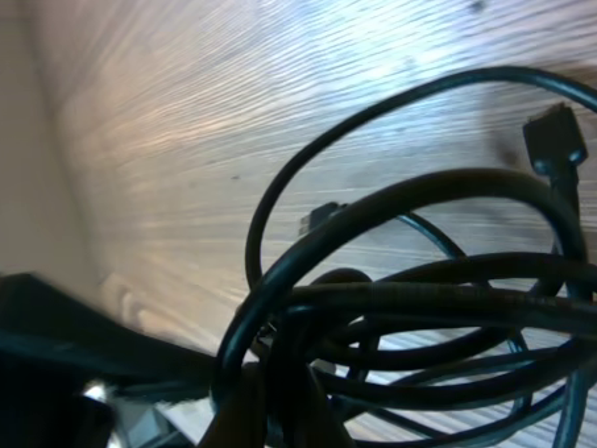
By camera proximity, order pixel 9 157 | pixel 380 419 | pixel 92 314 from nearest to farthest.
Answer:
pixel 92 314 < pixel 380 419 < pixel 9 157

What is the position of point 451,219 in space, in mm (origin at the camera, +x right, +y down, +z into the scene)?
(71, -2, 203)

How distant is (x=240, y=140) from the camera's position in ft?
1.028

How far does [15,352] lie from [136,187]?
411 millimetres

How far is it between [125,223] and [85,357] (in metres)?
0.491

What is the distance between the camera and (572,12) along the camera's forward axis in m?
0.148

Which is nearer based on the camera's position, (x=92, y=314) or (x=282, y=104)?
(x=92, y=314)

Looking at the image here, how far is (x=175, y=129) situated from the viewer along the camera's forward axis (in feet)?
1.262

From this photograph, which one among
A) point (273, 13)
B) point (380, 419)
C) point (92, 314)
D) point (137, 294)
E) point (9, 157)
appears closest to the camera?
point (92, 314)

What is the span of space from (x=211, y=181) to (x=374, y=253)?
0.572ft

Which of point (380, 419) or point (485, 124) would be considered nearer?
point (485, 124)

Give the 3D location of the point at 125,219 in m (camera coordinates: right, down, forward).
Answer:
(-0.231, -0.006, 0.560)

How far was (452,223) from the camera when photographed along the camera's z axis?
0.203 meters

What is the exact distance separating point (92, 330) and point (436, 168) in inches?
6.25

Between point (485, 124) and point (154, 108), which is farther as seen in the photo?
point (154, 108)

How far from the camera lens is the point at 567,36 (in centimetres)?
15.1

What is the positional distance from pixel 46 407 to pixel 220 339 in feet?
1.013

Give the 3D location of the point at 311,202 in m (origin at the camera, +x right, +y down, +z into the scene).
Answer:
(0.008, -0.014, 0.272)

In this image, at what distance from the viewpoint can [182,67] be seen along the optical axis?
0.347 m

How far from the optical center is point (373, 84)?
0.215m

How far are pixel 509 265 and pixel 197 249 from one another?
0.349 m

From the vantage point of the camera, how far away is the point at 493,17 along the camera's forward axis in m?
0.166

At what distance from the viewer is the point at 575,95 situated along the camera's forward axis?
5.83 inches
